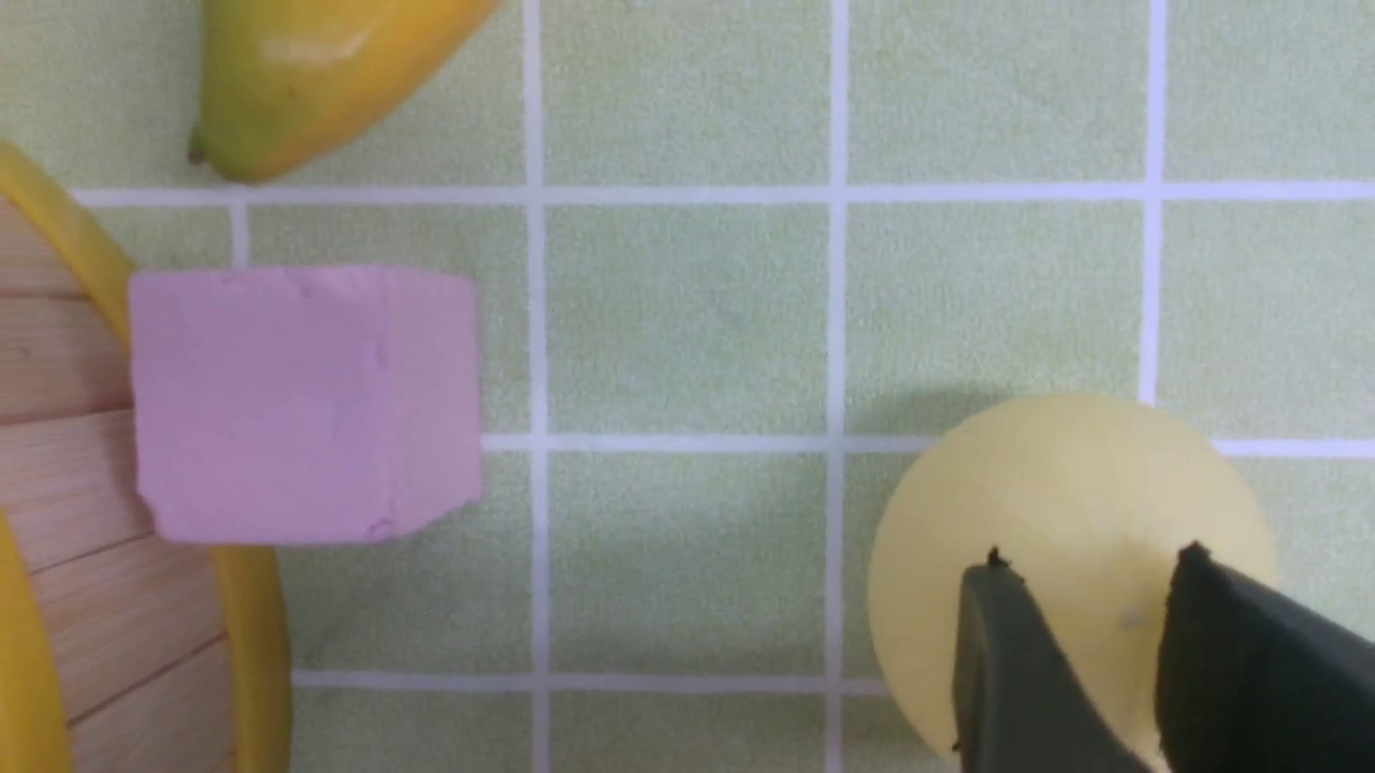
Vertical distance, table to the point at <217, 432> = 3.5cm
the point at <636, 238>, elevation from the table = 0.0cm
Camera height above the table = 15.5cm
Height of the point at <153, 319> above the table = 3.4cm
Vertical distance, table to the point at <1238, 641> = 4.8cm
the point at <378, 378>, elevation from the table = 3.6cm
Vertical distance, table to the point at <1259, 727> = 5.4cm
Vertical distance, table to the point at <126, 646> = 4.1cm
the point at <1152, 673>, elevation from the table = 2.9cm
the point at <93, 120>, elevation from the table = 0.0cm
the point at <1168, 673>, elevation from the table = 3.5cm
